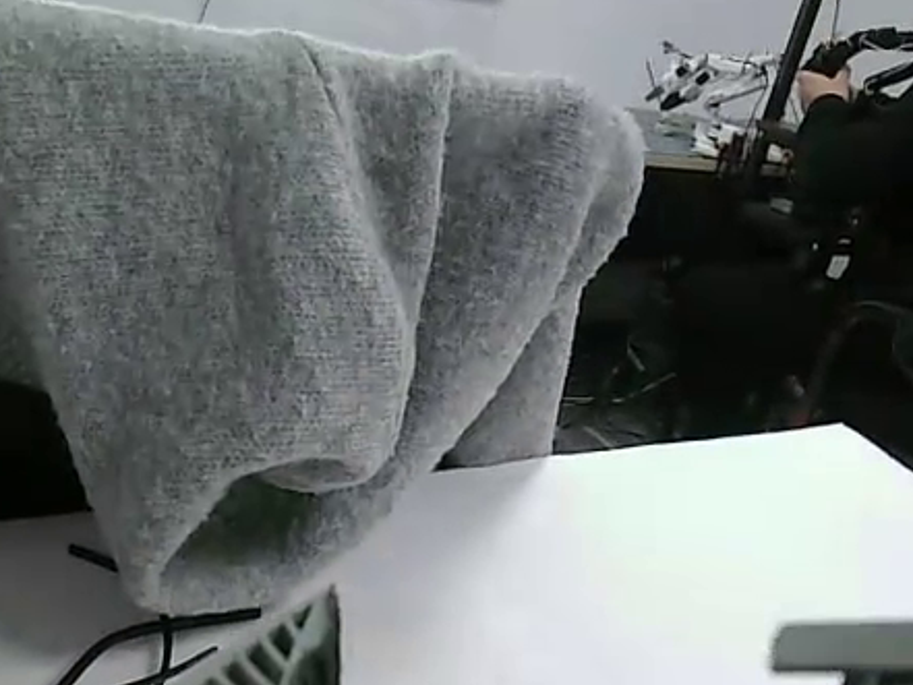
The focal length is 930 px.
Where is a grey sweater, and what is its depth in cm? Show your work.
Pixel: (212, 249)
Endpoints: (104, 537), (193, 25)
Size in the image = √((193 − 104)² + (537 − 25)²) = 520 px
Real size ≈ 20.0 cm
Depth = focal length × real size ÷ size in the image = 930 × 20.0 ÷ 520 = 35.8 cm
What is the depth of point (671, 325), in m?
1.830
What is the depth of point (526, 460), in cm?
62.5
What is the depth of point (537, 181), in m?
0.401
